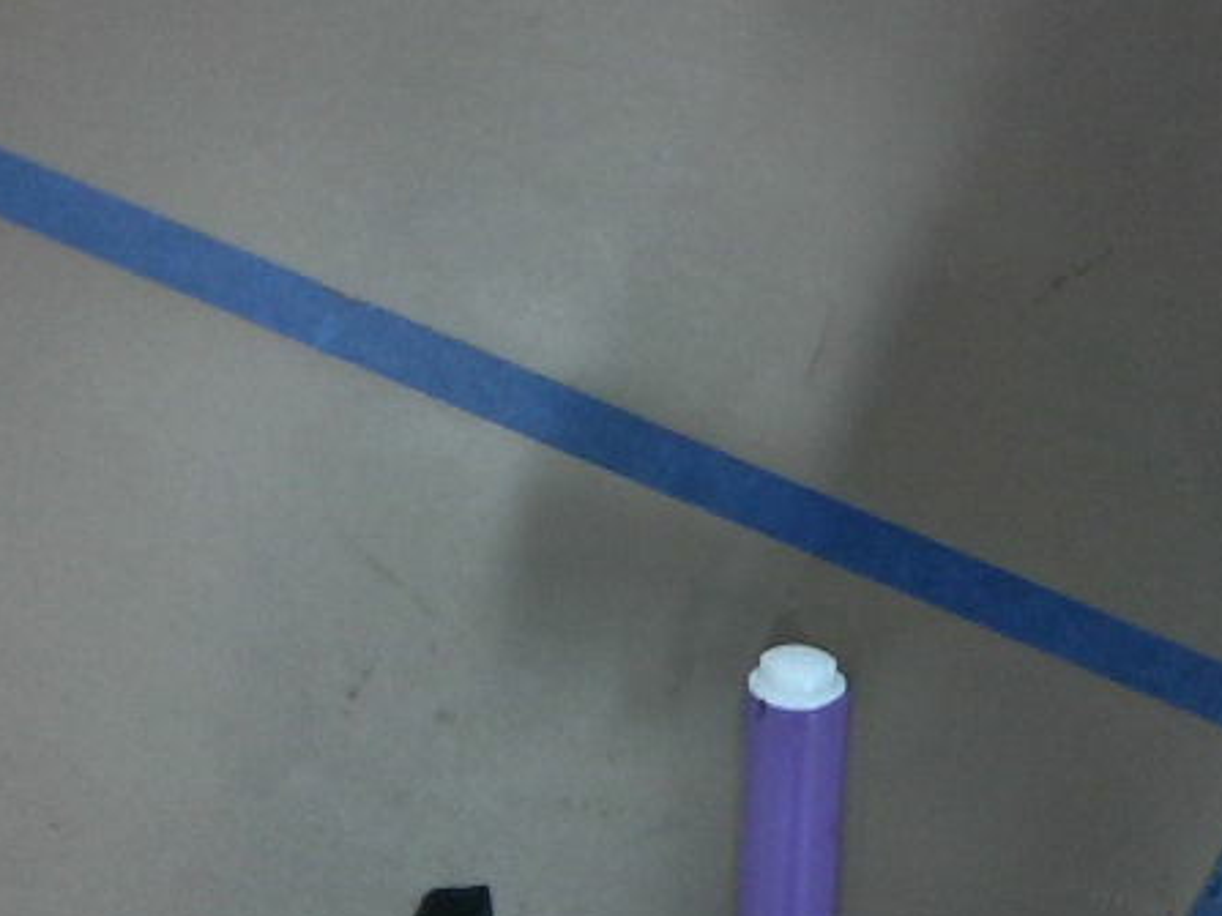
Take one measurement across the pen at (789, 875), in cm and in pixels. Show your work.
Actual size: about 1.6 cm
Opposite edges: (740, 873), (838, 878)
Apparent size = sqrt((838 - 740)^2 + (878 - 873)^2) = 98 px
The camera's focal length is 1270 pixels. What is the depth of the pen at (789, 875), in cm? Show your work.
Depth = focal length * actual size / apparent size = 1270 * 1.6 / 98 = 20.7 cm
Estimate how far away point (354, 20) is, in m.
0.187
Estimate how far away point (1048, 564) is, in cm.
20.3
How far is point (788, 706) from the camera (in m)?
0.195
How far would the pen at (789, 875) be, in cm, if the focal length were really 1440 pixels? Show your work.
Depth = focal length * actual size / apparent size = 1440 * 1.6 / 98 = 23.5 cm
